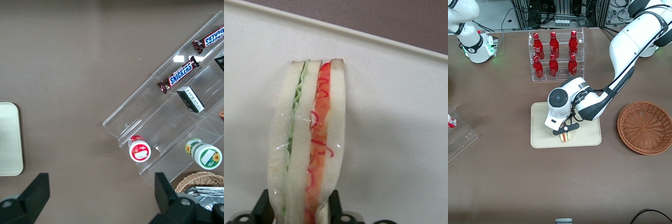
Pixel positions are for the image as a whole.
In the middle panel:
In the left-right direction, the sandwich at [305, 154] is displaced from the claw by 0.004 meters to the right.
